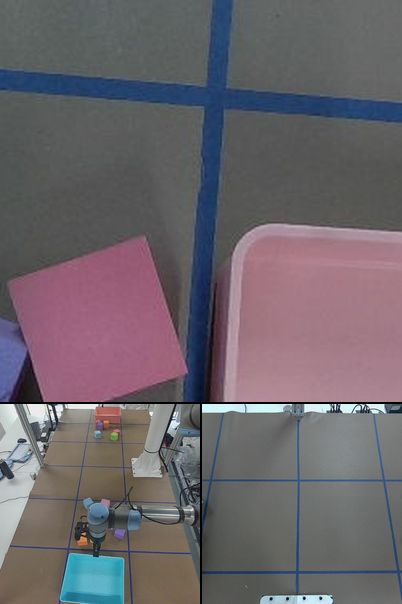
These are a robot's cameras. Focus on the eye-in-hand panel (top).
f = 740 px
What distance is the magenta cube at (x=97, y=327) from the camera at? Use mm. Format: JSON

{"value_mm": 293}

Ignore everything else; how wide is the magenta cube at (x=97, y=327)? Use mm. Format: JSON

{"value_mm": 57}

